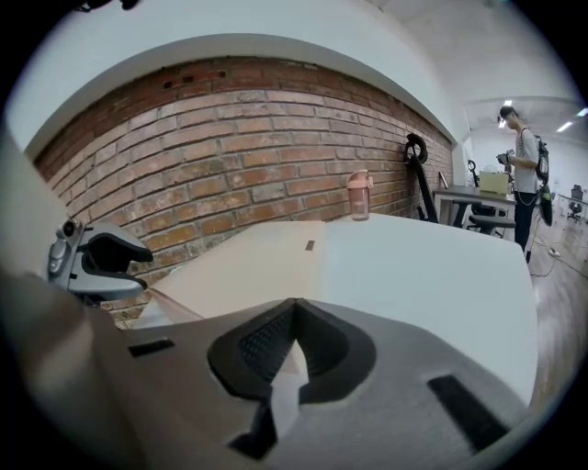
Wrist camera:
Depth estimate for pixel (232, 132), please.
Pixel (232, 132) sits about 35.9 centimeters away.
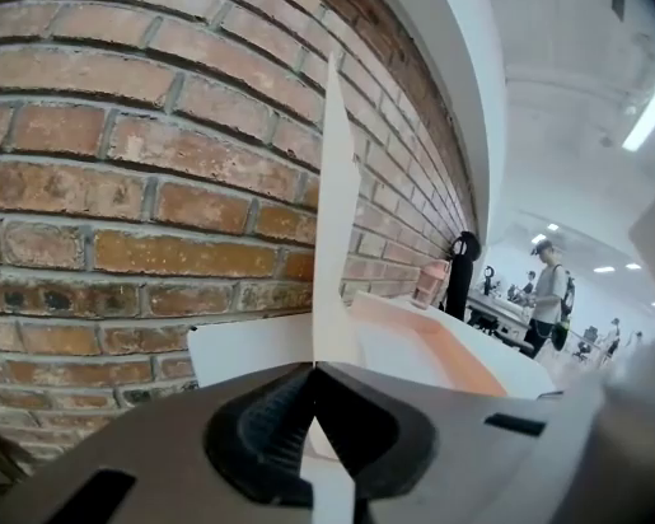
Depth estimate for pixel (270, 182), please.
Pixel (270, 182) sits about 23.1 centimeters away.
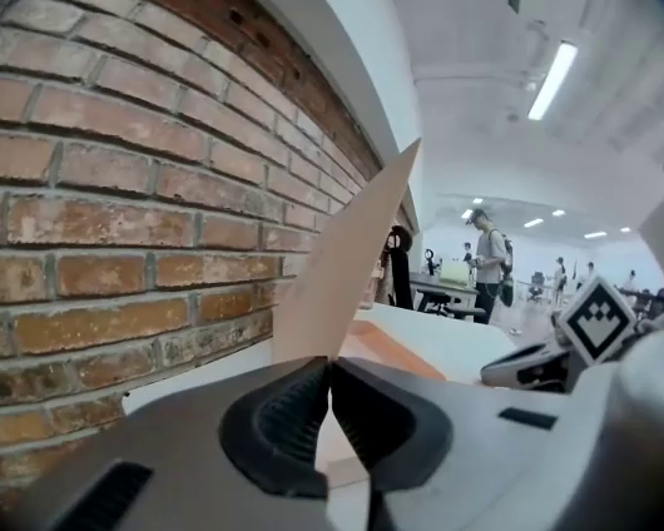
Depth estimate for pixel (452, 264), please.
Pixel (452, 264) sits about 195.0 centimeters away.
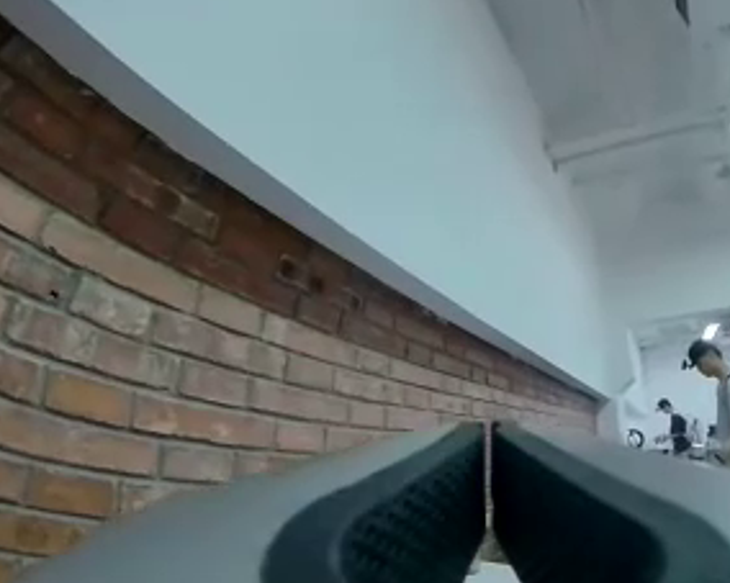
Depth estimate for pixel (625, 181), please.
Pixel (625, 181) sits about 266.6 centimeters away.
